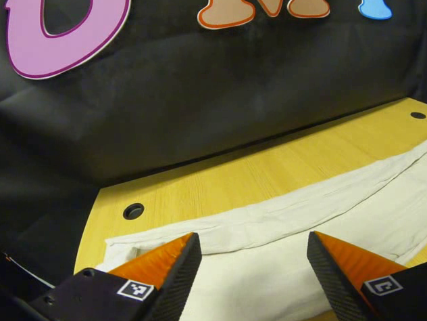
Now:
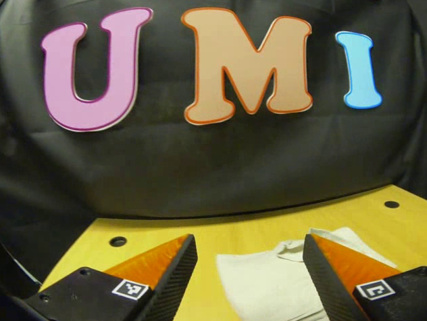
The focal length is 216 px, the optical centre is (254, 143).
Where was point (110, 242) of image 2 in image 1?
[124, 214]
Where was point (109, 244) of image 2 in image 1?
[124, 218]
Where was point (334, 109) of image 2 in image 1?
[351, 18]
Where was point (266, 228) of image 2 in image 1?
[305, 152]
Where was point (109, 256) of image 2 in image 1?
[126, 233]
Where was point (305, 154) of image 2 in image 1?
[330, 64]
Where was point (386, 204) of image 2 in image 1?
[412, 115]
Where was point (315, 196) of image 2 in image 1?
[343, 113]
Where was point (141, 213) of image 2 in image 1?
[154, 164]
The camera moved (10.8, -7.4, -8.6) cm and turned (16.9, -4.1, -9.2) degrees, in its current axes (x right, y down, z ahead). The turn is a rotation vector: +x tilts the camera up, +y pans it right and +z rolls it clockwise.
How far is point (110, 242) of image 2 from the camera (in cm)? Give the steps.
Same point in image 1: (124, 214)
Lens distortion: too large to triangulate
Estimated depth ≈ 44.4 cm
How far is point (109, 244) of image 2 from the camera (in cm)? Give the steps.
Same point in image 1: (124, 218)
Lens distortion: too large to triangulate
Estimated depth ≈ 43.2 cm
